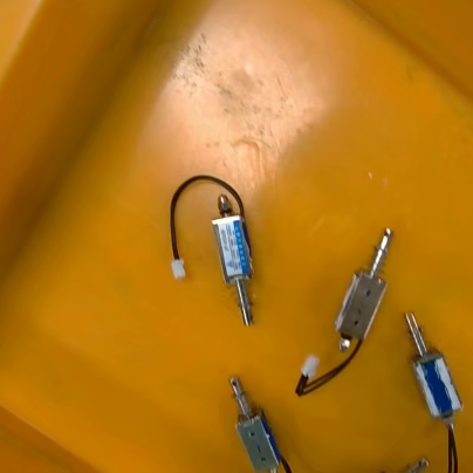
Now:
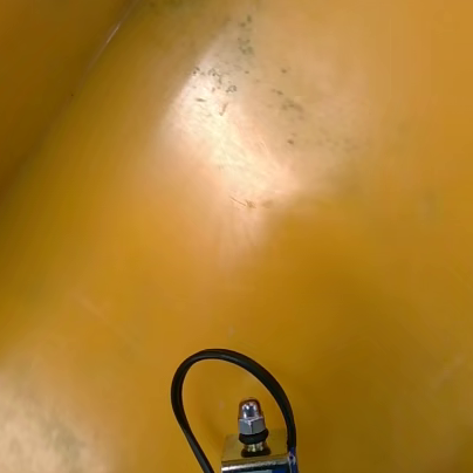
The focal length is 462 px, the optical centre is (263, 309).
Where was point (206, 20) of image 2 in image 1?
[178, 50]
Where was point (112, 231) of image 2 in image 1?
[138, 164]
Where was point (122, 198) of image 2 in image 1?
[141, 146]
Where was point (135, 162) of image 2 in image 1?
[147, 126]
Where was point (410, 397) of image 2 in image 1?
[299, 241]
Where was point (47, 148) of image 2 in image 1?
[100, 122]
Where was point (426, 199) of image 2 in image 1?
[297, 135]
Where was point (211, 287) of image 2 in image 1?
[191, 190]
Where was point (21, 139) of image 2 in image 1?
[88, 118]
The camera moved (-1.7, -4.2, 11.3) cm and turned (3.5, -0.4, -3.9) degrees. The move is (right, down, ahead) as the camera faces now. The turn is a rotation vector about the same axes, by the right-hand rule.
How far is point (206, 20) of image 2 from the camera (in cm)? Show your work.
Same point in image 1: (178, 50)
Lens distortion: small
With the camera's turn undone = (178, 50) rotated by (-3.5, 0.4, 3.9) degrees = (200, 81)
Parallax in y = 81 − 20 = 61 px
Pixels from centre = 81 − 309 = -228 px
Depth = (focal length × move down − pixels from centre × move ahead) / parallax = (462 × (-4.2) − (-228) × 11.3) / 61 = (-1940.4 − (-2576.4)) / 61 = 636 / 61 = 10.4 cm
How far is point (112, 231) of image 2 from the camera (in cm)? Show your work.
Same point in image 1: (138, 164)
Lens distortion: small
With the camera's turn undone = (138, 164) rotated by (-3.5, 0.4, 3.9) degrees = (153, 187)
Parallax in y = 187 − 231 = -44 px
Pixels from centre = 187 − 309 = -122 px
Depth = (focal length × move down − pixels from centre × move ahead) / parallax = (462 × (-4.2) − (-122) × 11.3) / (-44) = (-1940.4 − (-1378.6)) / (-44) = -561.8 / (-44) = 12.8 cm
